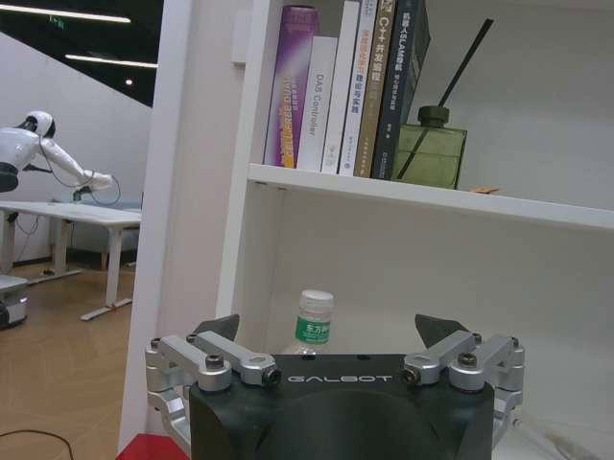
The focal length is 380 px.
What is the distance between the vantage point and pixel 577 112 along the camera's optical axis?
59.1cm

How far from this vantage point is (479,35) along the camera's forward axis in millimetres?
508

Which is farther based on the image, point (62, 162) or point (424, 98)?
point (62, 162)

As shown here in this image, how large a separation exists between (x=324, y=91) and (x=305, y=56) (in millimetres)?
50

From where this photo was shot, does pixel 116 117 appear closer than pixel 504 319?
No

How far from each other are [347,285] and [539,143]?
38.7 centimetres

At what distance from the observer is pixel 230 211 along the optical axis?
42.0cm

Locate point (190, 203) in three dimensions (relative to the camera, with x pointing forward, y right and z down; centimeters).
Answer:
(68.7, -21.3, -5.6)

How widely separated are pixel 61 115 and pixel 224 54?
4.044m

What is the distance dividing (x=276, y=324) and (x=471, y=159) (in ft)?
1.421

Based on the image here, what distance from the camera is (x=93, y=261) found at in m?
4.236

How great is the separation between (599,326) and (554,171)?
0.870 ft

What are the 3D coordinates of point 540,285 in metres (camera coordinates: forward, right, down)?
(0.617, 0.385, 0.084)

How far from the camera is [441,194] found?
0.396 metres

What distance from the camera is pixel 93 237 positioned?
390.8 centimetres

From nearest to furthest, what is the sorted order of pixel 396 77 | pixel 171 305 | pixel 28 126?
pixel 396 77, pixel 171 305, pixel 28 126

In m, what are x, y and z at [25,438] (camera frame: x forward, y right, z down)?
(1.461, -1.095, 0.796)

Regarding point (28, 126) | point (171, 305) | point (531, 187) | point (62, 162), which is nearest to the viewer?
point (531, 187)

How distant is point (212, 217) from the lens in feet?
2.245

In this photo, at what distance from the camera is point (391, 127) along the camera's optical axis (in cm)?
44.8

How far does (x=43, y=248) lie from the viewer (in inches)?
153.18

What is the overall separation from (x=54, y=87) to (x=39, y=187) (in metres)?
1.008
